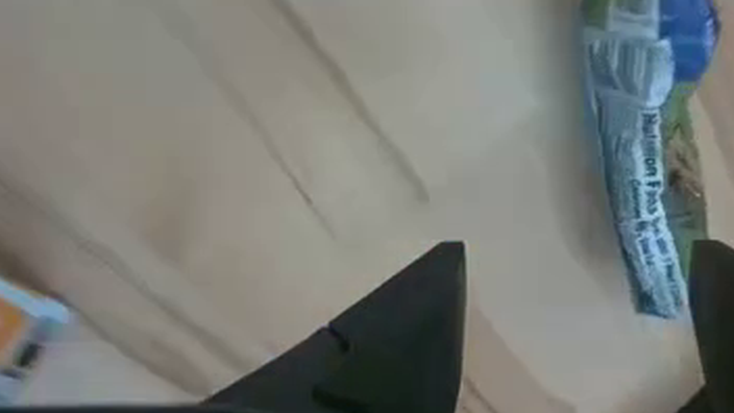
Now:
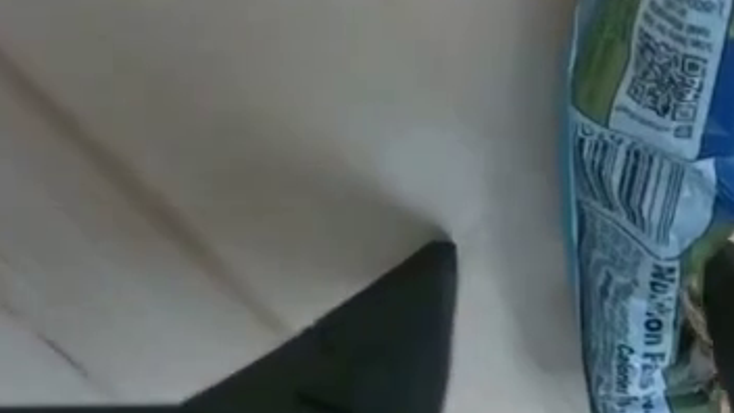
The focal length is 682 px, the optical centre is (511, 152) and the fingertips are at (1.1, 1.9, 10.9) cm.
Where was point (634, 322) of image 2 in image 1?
[638, 160]
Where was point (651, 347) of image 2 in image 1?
[651, 177]
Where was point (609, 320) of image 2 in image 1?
[623, 165]
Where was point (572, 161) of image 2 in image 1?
[588, 65]
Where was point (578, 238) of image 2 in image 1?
[598, 117]
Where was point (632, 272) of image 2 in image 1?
[632, 127]
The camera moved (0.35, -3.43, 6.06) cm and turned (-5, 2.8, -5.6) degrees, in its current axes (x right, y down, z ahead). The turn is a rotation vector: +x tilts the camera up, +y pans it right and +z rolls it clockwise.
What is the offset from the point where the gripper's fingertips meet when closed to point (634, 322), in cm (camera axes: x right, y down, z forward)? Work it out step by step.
Match in image 1: (638, 160)
Lens distortion: small
Without the rotation = (638, 160) rotated by (5, -2.8, 5.6) degrees = (606, 111)
Disparity in y = 111 - 322 = -211 px
Pixels from centre = 111 - 152 = -41 px
Depth = (focal length * move down - pixels from centre * move ahead) / disparity = (682 * (-3.43) - (-41) * 6.06) / (-211) = (-2339.26 - (-248.46)) / (-211) = -2090.8 / (-211) = 9.9 cm
Right of the camera = (x - centre x) * depth / focal length = (634 - 511) * 9.9 / 682 = 1.8 cm
Down from the camera = (y - centre y) * depth / focal length = (322 - 152) * 9.9 / 682 = 2.5 cm
Offset = (right, down, depth) - fingertips = (1.8, 2.5, 9.9) - (1.1, 1.9, 10.9) = (0.7, 0.6, -1.0) cm
Between the fingers? yes
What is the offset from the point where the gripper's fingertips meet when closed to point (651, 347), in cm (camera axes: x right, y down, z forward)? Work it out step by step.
Match in image 1: (651, 177)
Lens distortion: small
Without the rotation = (651, 177) rotated by (5, -2.8, 5.6) degrees = (616, 129)
Disparity in y = 129 - 347 = -218 px
Pixels from centre = 129 - 152 = -23 px
Depth = (focal length * move down - pixels from centre * move ahead) / disparity = (682 * (-3.43) - (-23) * 6.06) / (-218) = (-2339.26 - (-139.38)) / (-218) = -2199.88 / (-218) = 10.1 cm
Right of the camera = (x - centre x) * depth / focal length = (651 - 511) * 10.1 / 682 = 2.1 cm
Down from the camera = (y - centre y) * depth / focal length = (347 - 152) * 10.1 / 682 = 2.9 cm
Offset = (right, down, depth) - fingertips = (2.1, 2.9, 10.1) - (1.1, 1.9, 10.9) = (1.0, 1.0, -0.8) cm
Between the fingers? yes
